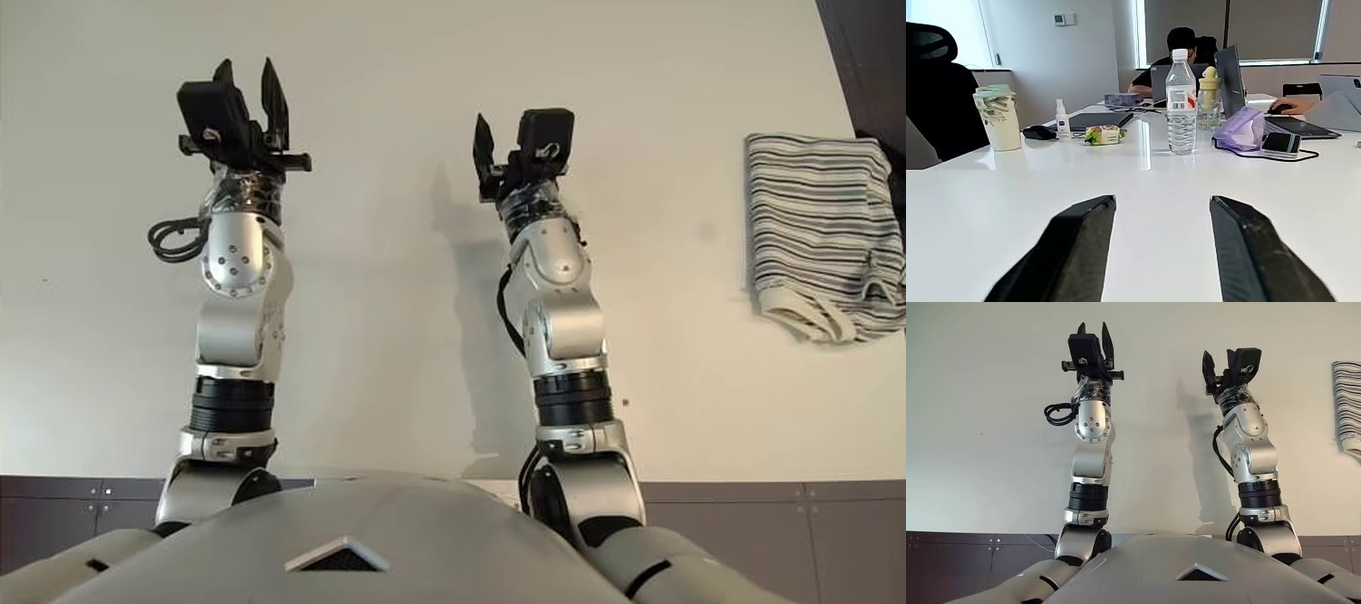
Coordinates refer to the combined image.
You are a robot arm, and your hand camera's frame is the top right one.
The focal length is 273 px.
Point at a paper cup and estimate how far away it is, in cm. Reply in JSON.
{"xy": [998, 117], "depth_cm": 62.4}
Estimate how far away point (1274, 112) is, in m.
1.055
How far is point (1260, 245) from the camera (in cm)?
6.5
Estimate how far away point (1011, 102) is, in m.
0.646
